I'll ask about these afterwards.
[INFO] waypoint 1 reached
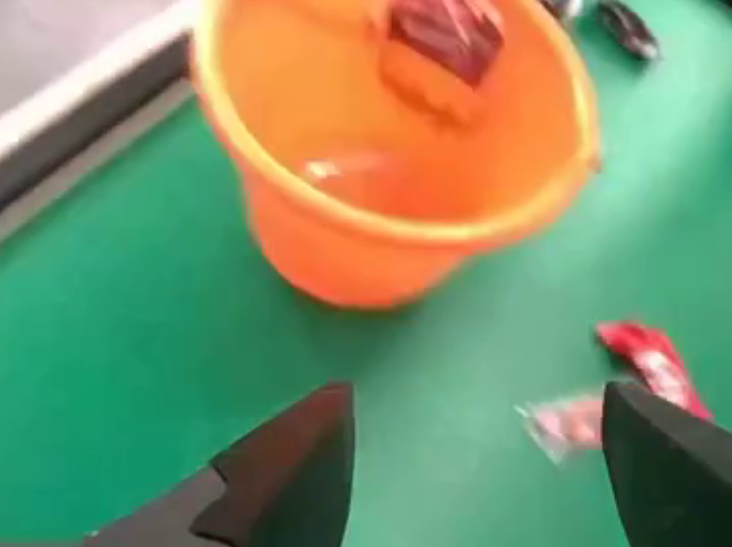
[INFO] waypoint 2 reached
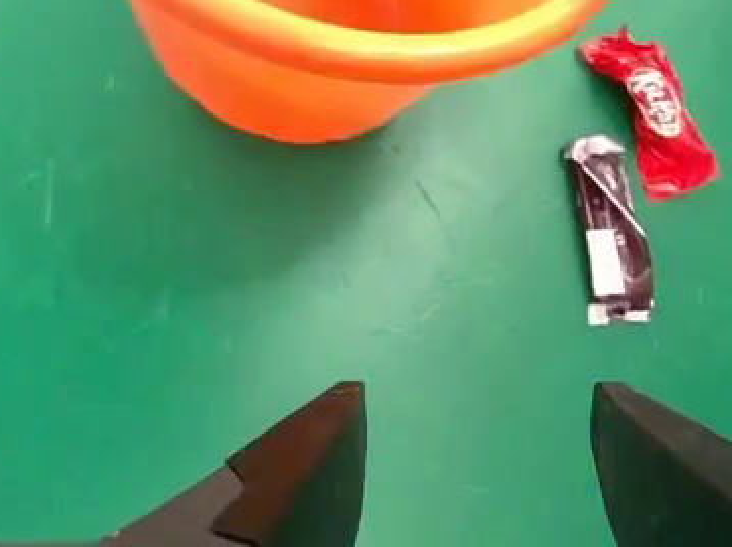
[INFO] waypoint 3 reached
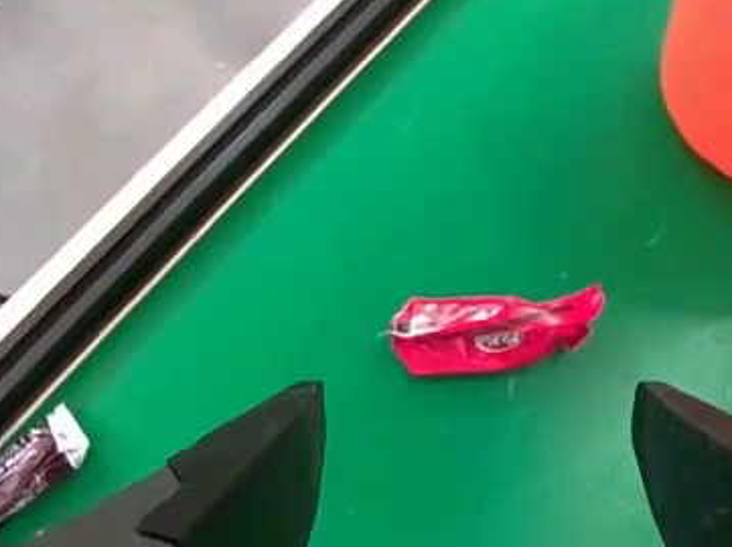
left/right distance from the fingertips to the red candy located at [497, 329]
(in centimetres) 1.7 cm to the right
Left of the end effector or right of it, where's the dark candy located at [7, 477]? left
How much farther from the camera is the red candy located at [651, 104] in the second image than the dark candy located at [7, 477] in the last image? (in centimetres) 4.3 cm
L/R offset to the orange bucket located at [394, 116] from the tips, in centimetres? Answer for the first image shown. 3.0 cm to the left
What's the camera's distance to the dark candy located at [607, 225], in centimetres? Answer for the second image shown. 29.7 cm
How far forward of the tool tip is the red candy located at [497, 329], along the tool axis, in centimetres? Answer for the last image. 15.0 cm
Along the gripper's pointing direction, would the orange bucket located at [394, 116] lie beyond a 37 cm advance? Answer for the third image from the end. no
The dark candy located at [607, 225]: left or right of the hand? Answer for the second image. right
